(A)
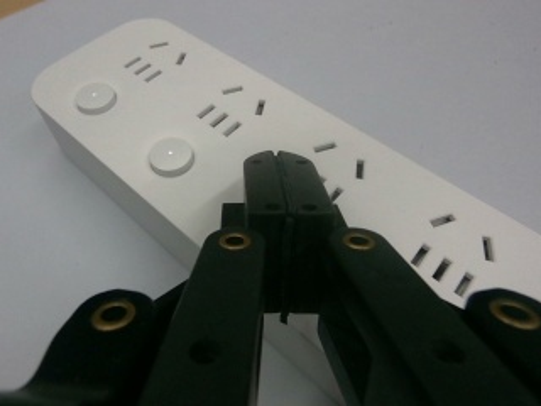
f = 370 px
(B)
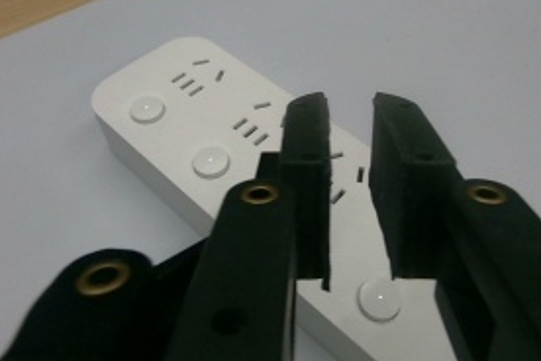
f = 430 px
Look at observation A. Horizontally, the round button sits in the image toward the left.
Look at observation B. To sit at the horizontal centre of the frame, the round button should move left.
